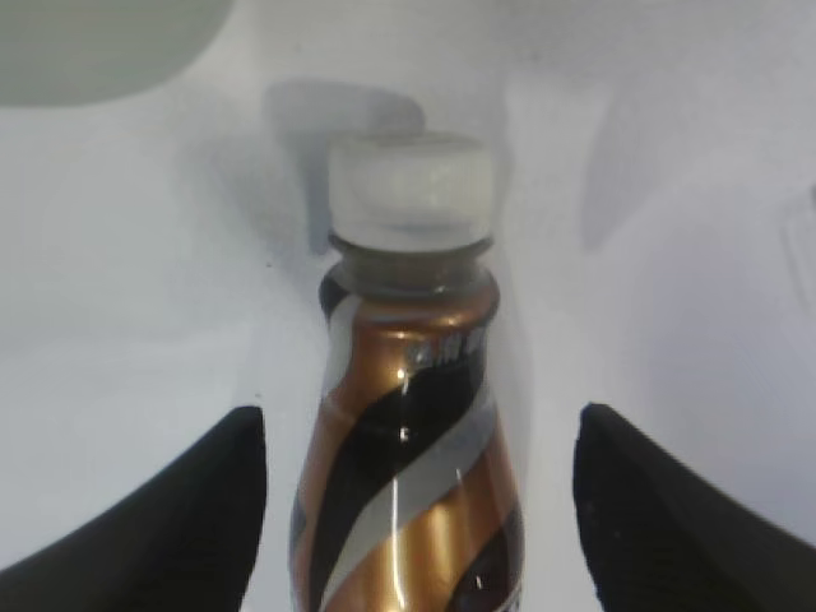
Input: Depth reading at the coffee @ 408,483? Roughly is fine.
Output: 0.12 metres
